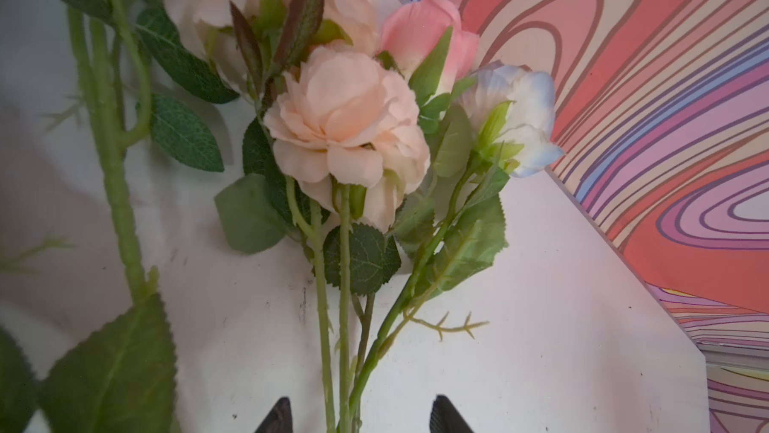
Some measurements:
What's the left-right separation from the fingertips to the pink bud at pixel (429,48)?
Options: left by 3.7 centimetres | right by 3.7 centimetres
right by 3.7 centimetres
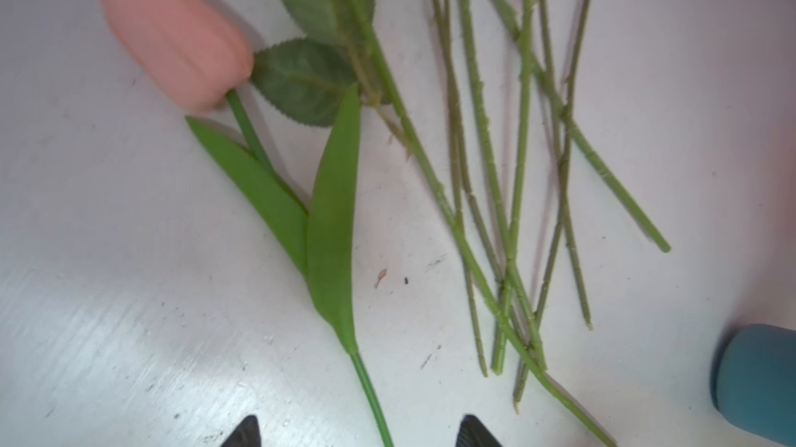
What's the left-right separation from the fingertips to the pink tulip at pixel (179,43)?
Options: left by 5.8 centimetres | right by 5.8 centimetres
left by 5.8 centimetres
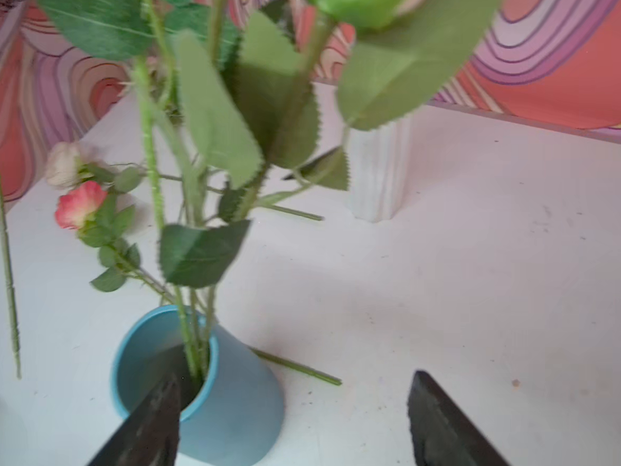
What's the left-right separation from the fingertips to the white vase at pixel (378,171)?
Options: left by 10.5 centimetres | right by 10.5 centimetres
right by 10.5 centimetres
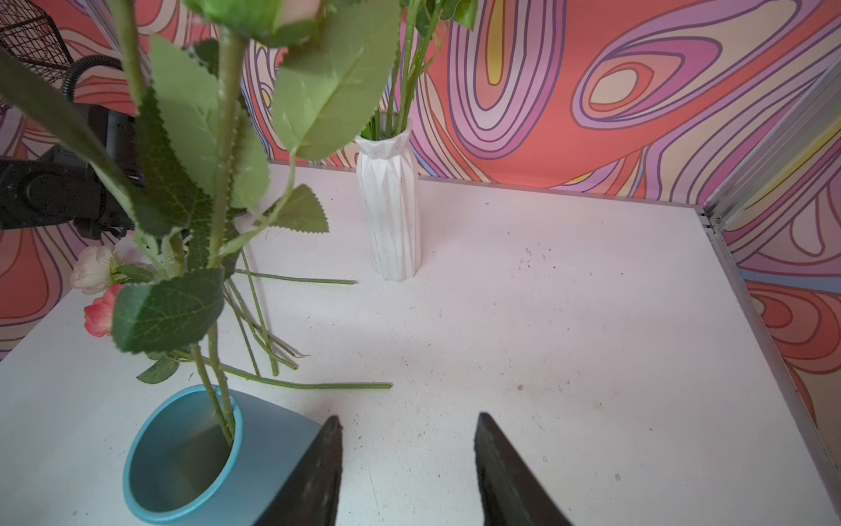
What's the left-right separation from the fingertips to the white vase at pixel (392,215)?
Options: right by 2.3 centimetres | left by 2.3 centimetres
left by 2.3 centimetres
